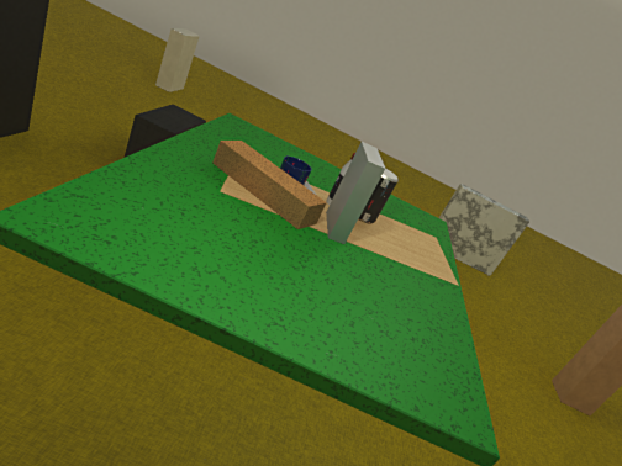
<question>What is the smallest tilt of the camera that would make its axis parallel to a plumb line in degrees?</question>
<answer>64 degrees.</answer>
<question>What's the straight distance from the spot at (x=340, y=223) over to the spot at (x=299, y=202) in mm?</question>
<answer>90 millimeters.</answer>
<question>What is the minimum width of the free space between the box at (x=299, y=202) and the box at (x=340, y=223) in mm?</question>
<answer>25 millimeters.</answer>
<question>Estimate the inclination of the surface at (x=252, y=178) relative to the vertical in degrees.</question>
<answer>0 degrees.</answer>
